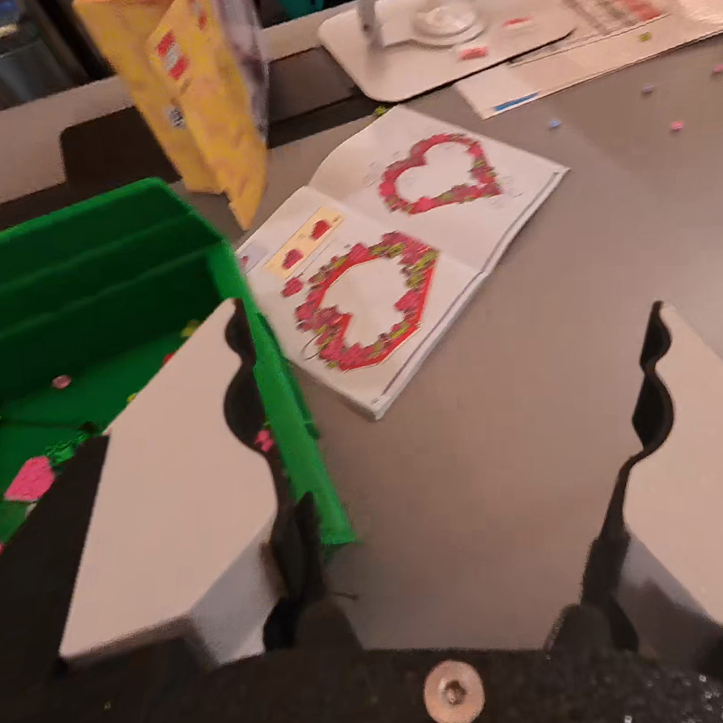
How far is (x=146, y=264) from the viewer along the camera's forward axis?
1.048 ft

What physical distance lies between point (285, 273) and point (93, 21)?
0.179 meters

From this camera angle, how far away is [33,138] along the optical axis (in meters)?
0.510

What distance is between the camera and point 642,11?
0.446m

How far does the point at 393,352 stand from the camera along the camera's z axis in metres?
0.319

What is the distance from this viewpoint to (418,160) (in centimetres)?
39.5

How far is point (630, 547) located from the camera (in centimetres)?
6.3

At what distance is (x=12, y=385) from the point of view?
35.2cm

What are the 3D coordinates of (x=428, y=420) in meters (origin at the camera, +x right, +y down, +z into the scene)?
(0.043, 0.035, 0.297)

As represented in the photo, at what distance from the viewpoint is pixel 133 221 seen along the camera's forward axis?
0.298 m

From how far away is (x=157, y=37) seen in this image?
0.289 meters

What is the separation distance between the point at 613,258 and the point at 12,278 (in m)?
0.357

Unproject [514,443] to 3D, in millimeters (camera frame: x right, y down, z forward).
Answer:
(91, 47, 278)

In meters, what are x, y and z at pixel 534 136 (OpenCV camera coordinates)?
(0.149, -0.189, 0.395)
